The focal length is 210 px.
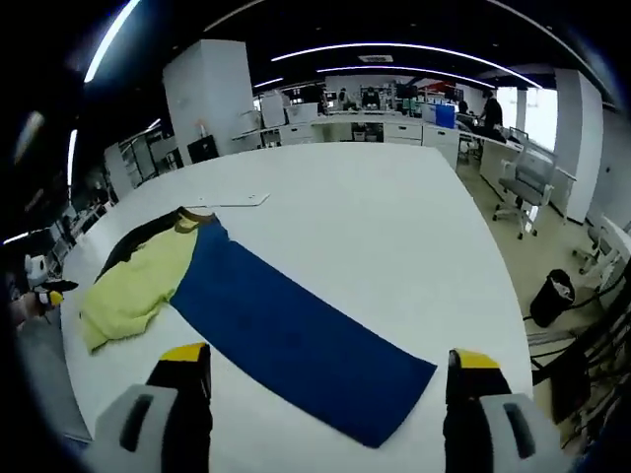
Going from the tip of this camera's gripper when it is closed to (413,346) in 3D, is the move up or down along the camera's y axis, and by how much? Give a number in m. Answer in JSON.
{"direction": "down", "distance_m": 0.029}

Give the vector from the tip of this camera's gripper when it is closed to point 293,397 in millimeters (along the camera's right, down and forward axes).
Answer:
(-39, 63, 12)

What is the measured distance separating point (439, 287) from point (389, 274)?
0.199 feet

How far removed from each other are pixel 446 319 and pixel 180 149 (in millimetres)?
3743

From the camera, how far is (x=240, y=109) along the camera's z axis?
240.6 centimetres

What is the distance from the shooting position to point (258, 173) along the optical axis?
58.6 centimetres

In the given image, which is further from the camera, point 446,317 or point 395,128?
point 395,128

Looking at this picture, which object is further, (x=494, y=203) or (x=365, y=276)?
(x=494, y=203)

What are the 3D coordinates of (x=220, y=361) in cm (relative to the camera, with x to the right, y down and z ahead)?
(-10.6, 10.7, 16.7)

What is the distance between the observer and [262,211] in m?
0.39

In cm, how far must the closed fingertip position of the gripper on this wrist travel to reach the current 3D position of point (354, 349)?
5.2

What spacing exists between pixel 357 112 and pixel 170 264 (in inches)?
199.83

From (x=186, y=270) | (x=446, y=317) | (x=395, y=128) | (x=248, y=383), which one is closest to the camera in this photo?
(x=248, y=383)

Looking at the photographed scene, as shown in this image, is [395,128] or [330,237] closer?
[330,237]

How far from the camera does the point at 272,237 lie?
0.31 metres

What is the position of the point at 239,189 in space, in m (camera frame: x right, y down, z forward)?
(-0.235, -0.171, 0.504)

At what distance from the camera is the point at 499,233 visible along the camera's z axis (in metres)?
1.46

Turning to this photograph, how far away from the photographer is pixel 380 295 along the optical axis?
213mm

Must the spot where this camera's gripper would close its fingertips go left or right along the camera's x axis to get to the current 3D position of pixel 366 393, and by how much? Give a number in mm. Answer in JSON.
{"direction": "right", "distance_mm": 20}

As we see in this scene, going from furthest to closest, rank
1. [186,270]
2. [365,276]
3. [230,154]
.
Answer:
[230,154]
[186,270]
[365,276]

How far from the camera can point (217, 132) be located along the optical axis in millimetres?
2176

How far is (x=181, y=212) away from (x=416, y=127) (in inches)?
83.15

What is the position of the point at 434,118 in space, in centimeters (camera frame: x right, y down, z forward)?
(123.9, -155.9, 179.9)

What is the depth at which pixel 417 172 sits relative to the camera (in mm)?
476

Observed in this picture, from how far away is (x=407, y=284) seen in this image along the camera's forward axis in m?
0.22

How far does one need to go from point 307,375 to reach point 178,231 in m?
0.41

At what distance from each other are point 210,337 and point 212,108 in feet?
9.95
